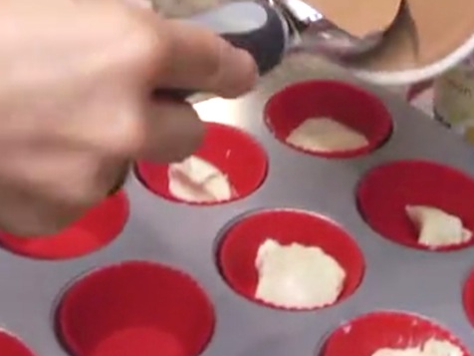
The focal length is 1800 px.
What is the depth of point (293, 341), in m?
0.79
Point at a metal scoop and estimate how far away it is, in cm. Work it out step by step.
Location: (283, 29)
Edge pixels: (191, 17), (375, 44)
Span in the image = √((375 - 191)² + (44 - 17)²) = 186 px
Actual span ≈ 7.5 cm
Distance = focal length × actual span / span in the image = 1800 × 7.5 / 186 = 72.6 cm
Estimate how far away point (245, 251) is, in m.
0.86
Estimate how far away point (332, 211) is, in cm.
86.3
